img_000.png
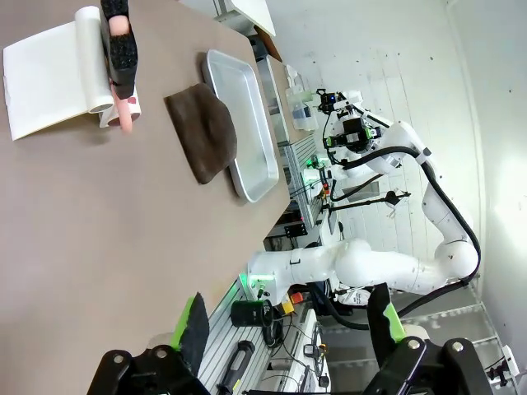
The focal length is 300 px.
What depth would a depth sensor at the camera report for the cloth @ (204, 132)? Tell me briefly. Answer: Estimated at 52.9 cm.
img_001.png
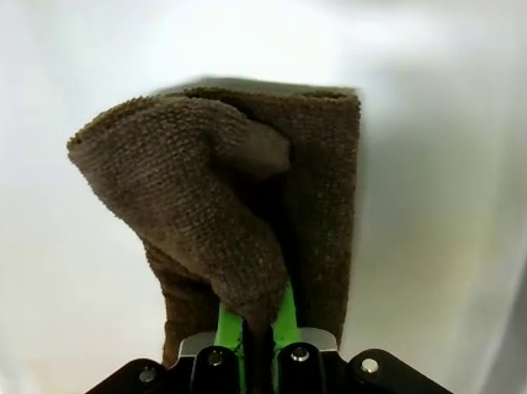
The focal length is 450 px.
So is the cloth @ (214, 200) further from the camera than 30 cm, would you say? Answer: Nope
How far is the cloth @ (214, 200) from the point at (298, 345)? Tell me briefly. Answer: The distance is about 4.3 cm.
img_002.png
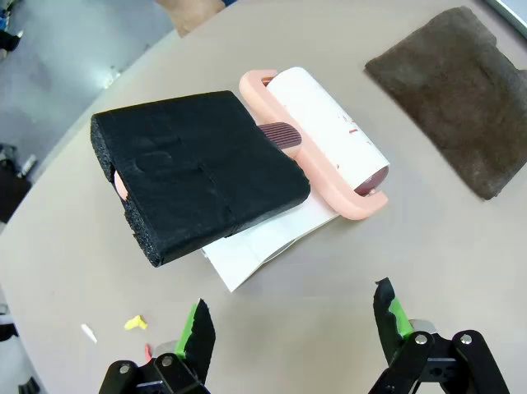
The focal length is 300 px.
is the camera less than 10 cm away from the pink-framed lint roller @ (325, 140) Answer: Nope
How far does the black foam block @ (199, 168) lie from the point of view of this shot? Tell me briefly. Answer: About 12.8 cm from the camera.
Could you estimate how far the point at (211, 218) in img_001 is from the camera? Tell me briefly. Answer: Looks like 11.8 cm.
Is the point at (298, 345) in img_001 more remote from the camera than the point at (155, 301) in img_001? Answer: Nope
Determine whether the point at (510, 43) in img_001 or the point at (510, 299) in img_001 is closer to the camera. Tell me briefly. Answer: The point at (510, 43) in img_001 sits closer.
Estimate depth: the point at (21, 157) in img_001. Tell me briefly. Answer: The camera is 16.4 cm from the point at (21, 157) in img_001.
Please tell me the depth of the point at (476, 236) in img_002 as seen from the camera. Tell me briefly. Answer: Somewhere near 21.1 cm.
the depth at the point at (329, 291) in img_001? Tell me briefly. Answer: It's 14.1 cm away.
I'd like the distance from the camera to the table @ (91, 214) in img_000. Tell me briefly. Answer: Somewhere near 29.9 cm.
